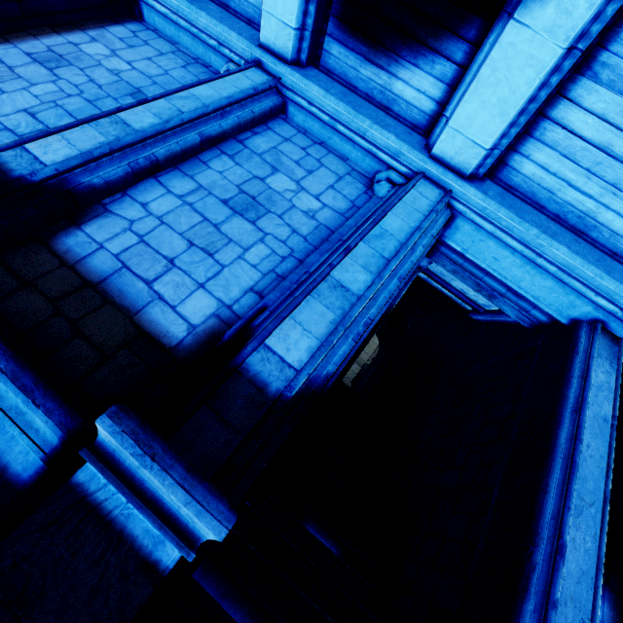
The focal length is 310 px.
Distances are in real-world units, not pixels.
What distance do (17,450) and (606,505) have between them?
16.0 ft

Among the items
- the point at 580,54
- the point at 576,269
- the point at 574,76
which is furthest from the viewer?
the point at 576,269

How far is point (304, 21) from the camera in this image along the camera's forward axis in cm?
429

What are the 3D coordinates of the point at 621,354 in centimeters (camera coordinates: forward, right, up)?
(395, 393, -55)

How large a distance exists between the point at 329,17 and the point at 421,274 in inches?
221

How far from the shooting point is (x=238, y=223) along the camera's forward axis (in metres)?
3.66

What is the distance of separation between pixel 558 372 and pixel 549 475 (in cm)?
148

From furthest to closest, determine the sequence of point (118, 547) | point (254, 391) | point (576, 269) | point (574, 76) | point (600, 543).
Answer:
point (576, 269)
point (574, 76)
point (600, 543)
point (254, 391)
point (118, 547)

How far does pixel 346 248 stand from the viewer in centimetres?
331

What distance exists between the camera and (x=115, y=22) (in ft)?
16.9

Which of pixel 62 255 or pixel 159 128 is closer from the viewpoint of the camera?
pixel 62 255

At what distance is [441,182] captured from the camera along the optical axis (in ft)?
14.2

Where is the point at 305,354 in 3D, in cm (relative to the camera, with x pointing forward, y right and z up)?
(264, -5, -37)

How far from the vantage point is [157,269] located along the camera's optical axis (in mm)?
3127

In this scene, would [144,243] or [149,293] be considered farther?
[144,243]

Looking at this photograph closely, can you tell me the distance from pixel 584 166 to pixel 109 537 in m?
5.77

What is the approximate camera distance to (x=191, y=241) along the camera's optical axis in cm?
338

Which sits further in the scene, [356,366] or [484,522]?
[356,366]

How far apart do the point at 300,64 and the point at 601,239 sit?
4973 millimetres

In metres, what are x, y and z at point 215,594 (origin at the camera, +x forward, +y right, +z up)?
(2.72, -0.84, -2.47)

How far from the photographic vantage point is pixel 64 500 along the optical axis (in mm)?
1673

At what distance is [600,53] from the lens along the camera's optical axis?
321 cm

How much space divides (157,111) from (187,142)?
461 millimetres
